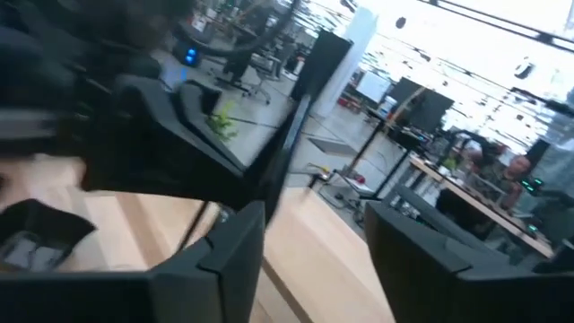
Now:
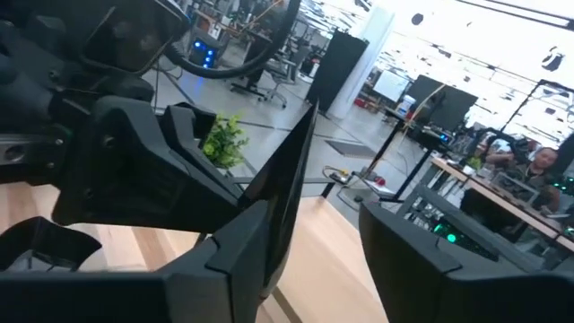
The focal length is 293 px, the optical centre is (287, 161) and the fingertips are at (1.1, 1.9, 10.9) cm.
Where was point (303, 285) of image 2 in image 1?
[298, 268]
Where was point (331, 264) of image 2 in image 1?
[320, 249]
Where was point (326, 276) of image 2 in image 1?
[315, 260]
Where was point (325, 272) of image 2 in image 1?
[314, 256]
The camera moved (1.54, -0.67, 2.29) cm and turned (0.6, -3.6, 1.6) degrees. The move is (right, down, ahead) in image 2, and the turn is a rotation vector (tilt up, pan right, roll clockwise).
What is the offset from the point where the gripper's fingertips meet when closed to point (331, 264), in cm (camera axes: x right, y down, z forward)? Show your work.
In image 1: (320, 249)
Lens distortion: small
Corrected for the turn = (320, 249) rotated by (-0.6, 3.6, -1.6) degrees = (341, 252)
Disparity in y = 252 - 264 = -12 px
Pixels from centre = 252 - 161 = 91 px
Depth = (focal length × move down - pixels from centre × move ahead) / disparity = (293 × (-0.67) - 91 × 2.29) / (-12) = (-196.31 - 208.39) / (-12) = -404.7 / (-12) = 33.7 cm
Right of the camera = (x - centre x) × depth / focal length = (331 - 287) × 33.7 / 293 = 5.1 cm
Down from the camera = (y - centre y) × depth / focal length = (264 - 161) × 33.7 / 293 = 11.8 cm
Offset = (right, down, depth) - fingertips = (5.1, 11.8, 33.7) - (1.1, 1.9, 10.9) = (4.0, 9.9, 22.8) cm
If I closed now, would that point be between the fingertips? no
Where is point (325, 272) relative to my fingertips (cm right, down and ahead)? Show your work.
In image 1: (314, 256)
Lens distortion: small
Corrected for the turn = (314, 256) rotated by (-0.6, 3.6, -1.6) degrees = (336, 259)
Disparity in y = 259 - 272 = -13 px
Pixels from centre = 259 - 161 = 98 px
Depth = (focal length × move down - pixels from centre × move ahead) / disparity = (293 × (-0.67) - 98 × 2.29) / (-13) = (-196.31 - 224.42) / (-13) = -420.73 / (-13) = 32.4 cm
Right of the camera = (x - centre x) × depth / focal length = (325 - 287) × 32.4 / 293 = 4.2 cm
Down from the camera = (y - centre y) × depth / focal length = (272 - 161) × 32.4 / 293 = 12.3 cm
Offset = (right, down, depth) - fingertips = (4.2, 12.3, 32.4) - (1.1, 1.9, 10.9) = (3.1, 10.4, 21.5) cm
If I closed now, would that point be between the fingertips? no
